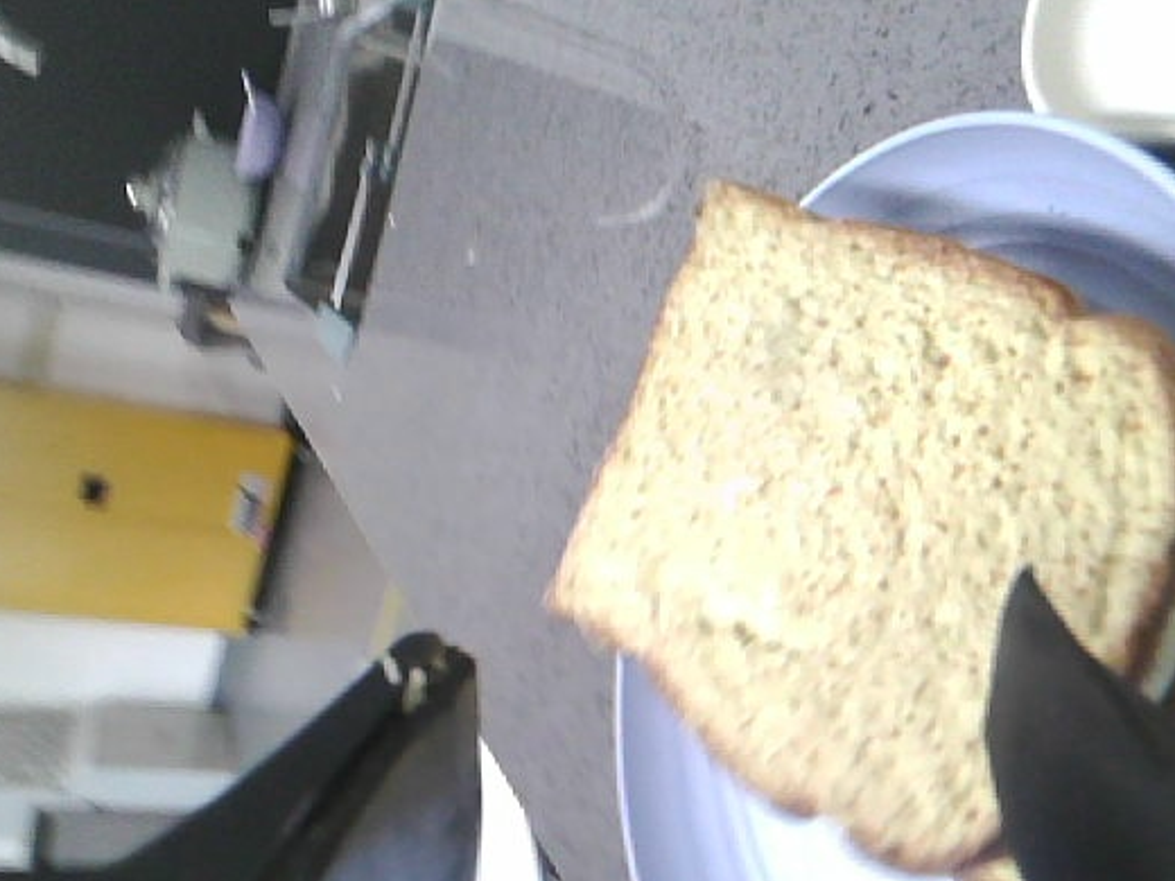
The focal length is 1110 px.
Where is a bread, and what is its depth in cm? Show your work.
Position in the image: (882, 419)
Edges: (781, 803), (1000, 261)
Size in the image = sqrt((1000 - 781)^2 + (803 - 261)^2) = 585 px
Physical size: about 10.4 cm
Distance from the camera = focal length * physical size / size in the image = 1110 * 10.4 / 585 = 19.7 cm
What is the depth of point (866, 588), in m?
0.20
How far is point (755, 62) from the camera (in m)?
0.39
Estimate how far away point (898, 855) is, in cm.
18.0
